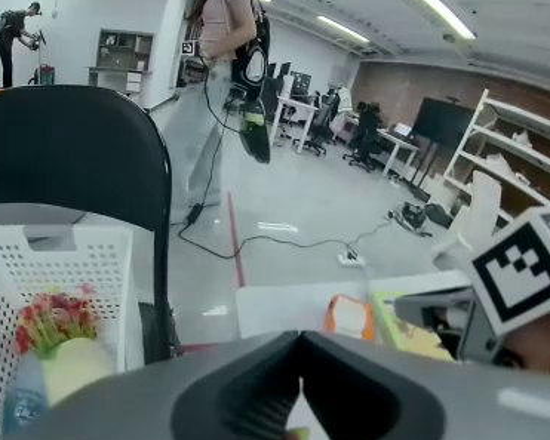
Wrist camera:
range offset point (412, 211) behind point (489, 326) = 2.2 meters.
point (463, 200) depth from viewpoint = 2.6 meters.
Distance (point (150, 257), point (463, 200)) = 3.8 meters.
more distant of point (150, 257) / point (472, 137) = Point (472, 137).
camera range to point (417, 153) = 3.7 meters.
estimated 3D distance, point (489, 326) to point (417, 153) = 4.6 meters.
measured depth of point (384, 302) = 0.5 meters.
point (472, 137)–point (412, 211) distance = 2.0 meters.
